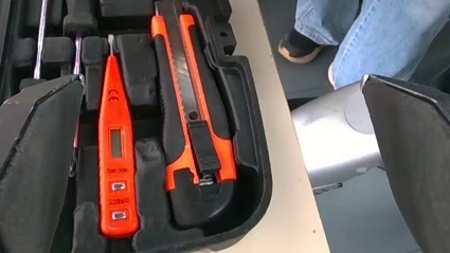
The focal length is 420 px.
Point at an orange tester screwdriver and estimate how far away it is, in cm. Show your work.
Location: (119, 212)
Opposite edges: (98, 137), (132, 135)
Size in the image = √((132 - 98)² + (137 - 135)²) = 34 px
Physical size ≈ 1.7 cm
Distance from the camera = focal length × physical size / size in the image = 420 × 1.7 / 34 = 21.0 cm
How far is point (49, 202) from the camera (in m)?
0.080
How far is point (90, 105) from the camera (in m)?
0.234
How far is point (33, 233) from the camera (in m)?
0.073
